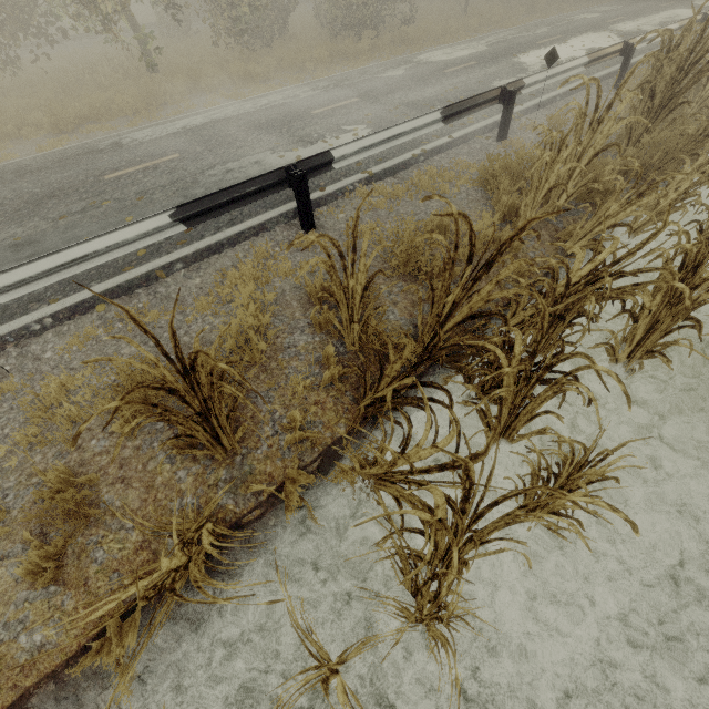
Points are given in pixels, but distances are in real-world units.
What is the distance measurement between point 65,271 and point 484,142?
25.8 feet

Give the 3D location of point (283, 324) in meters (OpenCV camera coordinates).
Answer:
(-0.85, -0.36, 4.21)

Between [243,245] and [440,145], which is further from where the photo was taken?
[440,145]

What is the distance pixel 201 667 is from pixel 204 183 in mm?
6944

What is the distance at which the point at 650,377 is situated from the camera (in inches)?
159

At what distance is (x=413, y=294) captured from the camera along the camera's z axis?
4422mm

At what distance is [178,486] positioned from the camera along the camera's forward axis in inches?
118

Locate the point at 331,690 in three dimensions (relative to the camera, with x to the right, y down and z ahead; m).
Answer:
(-0.16, 2.32, 2.44)

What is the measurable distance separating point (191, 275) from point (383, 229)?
292 centimetres

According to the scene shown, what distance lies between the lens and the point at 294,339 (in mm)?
4031

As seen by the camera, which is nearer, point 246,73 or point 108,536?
point 108,536

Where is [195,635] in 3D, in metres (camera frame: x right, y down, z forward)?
(-1.17, 2.07, 2.61)

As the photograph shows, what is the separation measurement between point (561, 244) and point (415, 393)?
190 centimetres

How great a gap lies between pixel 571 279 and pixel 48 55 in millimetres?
20695

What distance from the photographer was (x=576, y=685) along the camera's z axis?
2.40 metres

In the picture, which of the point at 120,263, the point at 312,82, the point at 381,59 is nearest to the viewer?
the point at 120,263

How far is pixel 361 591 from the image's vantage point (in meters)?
2.82

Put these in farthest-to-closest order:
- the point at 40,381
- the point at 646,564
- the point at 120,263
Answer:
the point at 120,263, the point at 40,381, the point at 646,564

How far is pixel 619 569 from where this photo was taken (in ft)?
9.27

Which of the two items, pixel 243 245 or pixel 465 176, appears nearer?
pixel 243 245

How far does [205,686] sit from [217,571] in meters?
0.69

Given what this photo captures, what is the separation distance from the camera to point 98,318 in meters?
4.48

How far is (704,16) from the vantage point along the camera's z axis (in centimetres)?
1081
